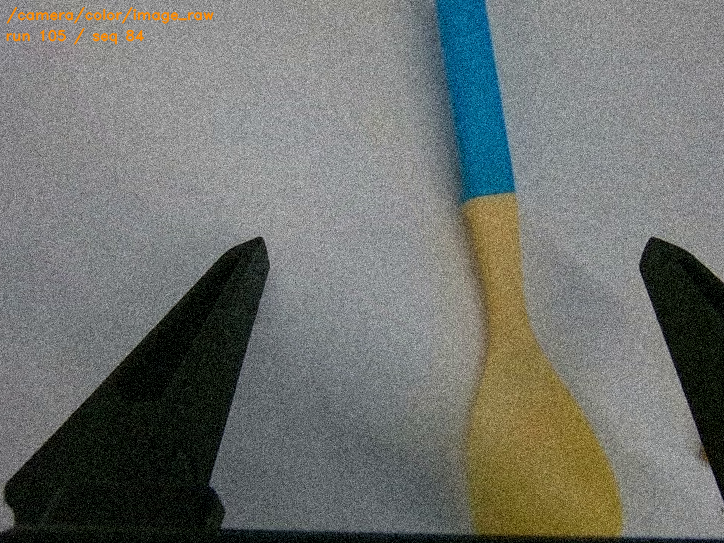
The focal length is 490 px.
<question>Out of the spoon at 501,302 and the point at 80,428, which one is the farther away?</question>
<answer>The spoon at 501,302</answer>
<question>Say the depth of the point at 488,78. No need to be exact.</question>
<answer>145 millimetres</answer>
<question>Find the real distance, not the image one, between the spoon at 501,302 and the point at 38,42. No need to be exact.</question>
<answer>165 millimetres</answer>
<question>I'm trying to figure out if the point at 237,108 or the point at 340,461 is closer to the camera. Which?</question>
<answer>The point at 340,461</answer>
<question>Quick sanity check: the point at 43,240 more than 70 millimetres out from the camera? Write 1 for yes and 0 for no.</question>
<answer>1</answer>
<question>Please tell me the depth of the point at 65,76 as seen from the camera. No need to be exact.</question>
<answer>160 millimetres</answer>
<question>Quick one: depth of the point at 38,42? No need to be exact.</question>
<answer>162 millimetres</answer>
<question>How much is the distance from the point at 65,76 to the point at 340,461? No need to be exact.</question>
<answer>145 millimetres</answer>
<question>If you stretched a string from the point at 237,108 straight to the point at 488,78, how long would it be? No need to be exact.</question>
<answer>80 millimetres</answer>
